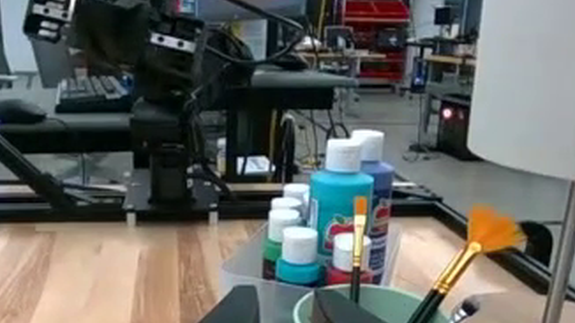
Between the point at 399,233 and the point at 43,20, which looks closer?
the point at 43,20

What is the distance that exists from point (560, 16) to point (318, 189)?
19.8cm

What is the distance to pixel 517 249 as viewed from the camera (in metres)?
0.662

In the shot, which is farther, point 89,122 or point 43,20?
point 89,122

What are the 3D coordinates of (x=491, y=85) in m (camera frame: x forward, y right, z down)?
(0.399, 0.133, -0.049)

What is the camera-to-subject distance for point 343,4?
15.947 ft

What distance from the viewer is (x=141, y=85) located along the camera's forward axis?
2.252 ft

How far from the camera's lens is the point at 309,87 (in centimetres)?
124.8

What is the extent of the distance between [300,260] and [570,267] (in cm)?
19.6

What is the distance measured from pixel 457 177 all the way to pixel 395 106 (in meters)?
1.161

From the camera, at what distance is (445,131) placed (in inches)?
184.84

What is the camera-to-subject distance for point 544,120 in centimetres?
36.6

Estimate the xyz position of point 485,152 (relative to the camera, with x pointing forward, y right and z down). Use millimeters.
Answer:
(406, 133, -5)

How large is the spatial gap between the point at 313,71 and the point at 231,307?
129.5cm

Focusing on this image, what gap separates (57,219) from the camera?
0.717 meters

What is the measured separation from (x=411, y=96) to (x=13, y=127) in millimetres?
4574

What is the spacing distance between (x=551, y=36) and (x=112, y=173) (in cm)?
84.4

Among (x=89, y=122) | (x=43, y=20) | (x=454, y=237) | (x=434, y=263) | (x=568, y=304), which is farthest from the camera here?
(x=89, y=122)

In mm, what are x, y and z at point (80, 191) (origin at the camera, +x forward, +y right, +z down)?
(778, -290, 42)

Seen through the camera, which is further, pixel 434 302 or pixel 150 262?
pixel 150 262

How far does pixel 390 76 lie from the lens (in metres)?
5.048

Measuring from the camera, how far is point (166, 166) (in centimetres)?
74.3

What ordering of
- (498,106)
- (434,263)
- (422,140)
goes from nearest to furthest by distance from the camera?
(498,106)
(434,263)
(422,140)
